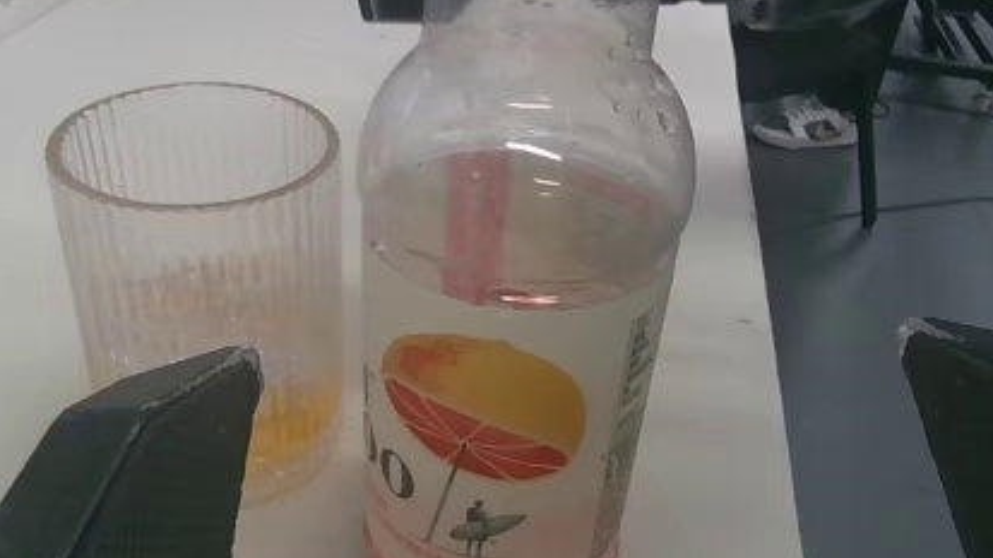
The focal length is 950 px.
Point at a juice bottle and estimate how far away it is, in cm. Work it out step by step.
Position in the image: (525, 181)
Edge pixels: (359, 183), (691, 190)
Size in the image = √((691 − 359)² + (190 − 183)²) = 332 px
Actual size ≈ 6.1 cm
Distance = focal length × actual size / size in the image = 950 × 6.1 / 332 = 17.5 cm
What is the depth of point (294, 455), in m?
0.26
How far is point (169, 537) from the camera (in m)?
0.07
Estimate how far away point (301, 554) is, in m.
0.24
